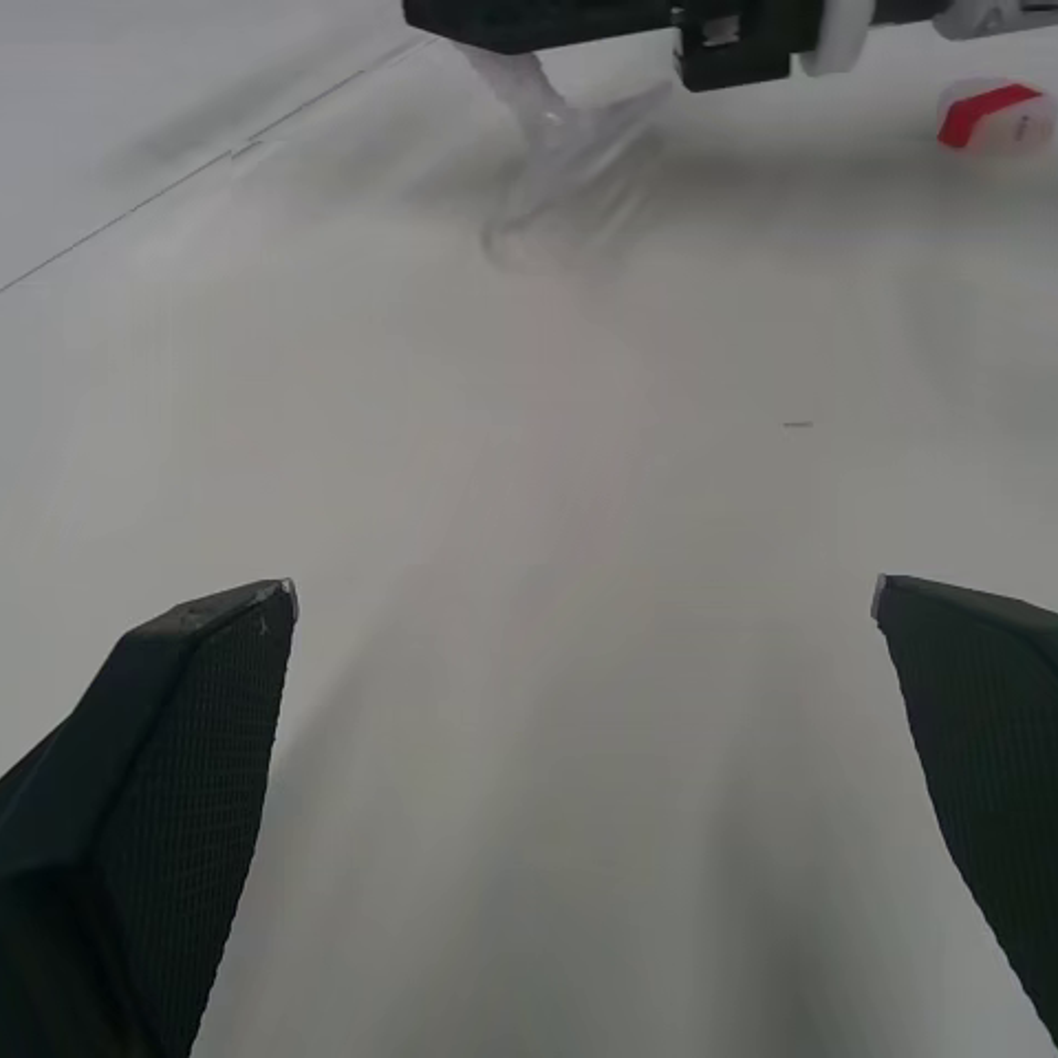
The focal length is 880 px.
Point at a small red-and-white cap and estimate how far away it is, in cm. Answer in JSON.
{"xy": [990, 117], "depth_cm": 29.7}
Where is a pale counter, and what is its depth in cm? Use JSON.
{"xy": [536, 728], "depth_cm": 15.5}
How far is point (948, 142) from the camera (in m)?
0.305
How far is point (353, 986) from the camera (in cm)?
12.0
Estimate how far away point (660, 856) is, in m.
0.138
